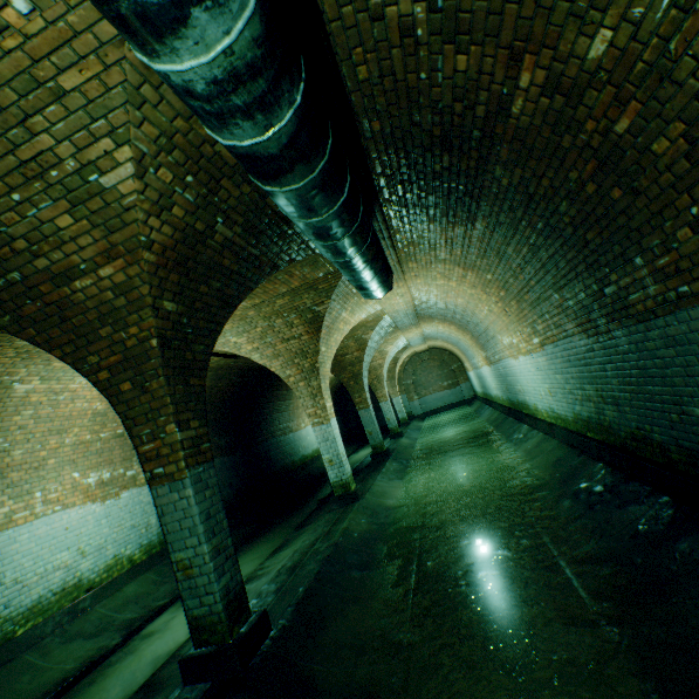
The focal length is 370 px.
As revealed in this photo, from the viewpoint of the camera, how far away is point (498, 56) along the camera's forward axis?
2643mm

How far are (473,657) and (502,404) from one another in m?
12.5

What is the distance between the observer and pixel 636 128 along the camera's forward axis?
249 cm

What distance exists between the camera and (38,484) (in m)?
6.92

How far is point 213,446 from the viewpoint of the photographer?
1226cm

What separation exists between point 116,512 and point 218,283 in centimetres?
698

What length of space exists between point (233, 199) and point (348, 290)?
14.1 feet

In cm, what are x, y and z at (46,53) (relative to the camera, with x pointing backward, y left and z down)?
(-215, 172, -167)

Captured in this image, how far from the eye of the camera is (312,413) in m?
8.60

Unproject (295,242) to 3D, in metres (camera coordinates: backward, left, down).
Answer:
(-5.08, 0.73, -1.43)

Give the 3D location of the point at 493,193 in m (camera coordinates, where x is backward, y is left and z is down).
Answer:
(-4.34, -1.65, -1.78)

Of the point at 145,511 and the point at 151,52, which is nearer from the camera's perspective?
the point at 151,52

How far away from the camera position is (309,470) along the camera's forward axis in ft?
58.9

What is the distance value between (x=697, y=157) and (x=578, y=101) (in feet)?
2.75

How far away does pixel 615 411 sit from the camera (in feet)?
16.0

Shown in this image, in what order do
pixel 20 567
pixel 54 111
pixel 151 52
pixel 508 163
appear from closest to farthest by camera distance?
1. pixel 151 52
2. pixel 54 111
3. pixel 508 163
4. pixel 20 567

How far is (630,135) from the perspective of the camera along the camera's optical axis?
256 cm

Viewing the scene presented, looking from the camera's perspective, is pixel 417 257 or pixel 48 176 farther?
pixel 417 257

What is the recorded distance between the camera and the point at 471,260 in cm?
680

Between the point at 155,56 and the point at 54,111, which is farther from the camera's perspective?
the point at 54,111

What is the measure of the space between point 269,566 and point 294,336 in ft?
14.7

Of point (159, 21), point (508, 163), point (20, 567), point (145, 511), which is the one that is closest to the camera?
point (159, 21)

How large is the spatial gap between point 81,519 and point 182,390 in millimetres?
5950
